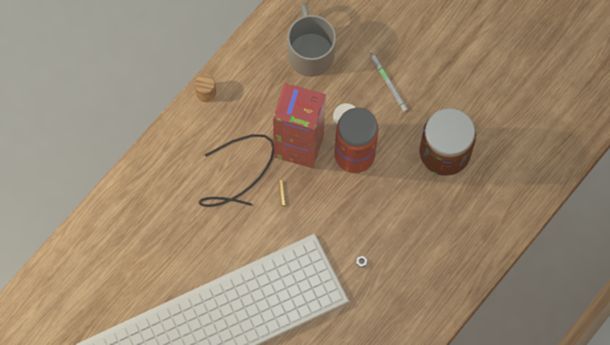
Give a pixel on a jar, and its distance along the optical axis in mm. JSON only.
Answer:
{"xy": [356, 140], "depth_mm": 2929}

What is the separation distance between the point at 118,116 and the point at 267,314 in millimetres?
969

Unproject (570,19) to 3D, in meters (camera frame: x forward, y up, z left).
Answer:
(3.158, 0.267, -0.462)

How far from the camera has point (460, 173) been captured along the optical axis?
3.071 meters

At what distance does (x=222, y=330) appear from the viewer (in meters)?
2.971

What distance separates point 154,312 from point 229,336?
130 millimetres

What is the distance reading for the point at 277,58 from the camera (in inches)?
123.32

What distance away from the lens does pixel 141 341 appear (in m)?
2.962

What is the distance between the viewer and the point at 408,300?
3.003 m

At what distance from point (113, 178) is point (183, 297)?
9.62 inches

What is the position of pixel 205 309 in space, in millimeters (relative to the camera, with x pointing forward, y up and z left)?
(2979, -225, 163)

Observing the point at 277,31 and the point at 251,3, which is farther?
the point at 251,3

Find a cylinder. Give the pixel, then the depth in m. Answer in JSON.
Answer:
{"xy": [205, 88], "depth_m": 3.063}

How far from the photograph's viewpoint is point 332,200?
3.055 metres

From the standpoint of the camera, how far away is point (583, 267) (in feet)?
12.220

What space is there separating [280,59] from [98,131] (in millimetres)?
788

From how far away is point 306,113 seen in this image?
2.887 m
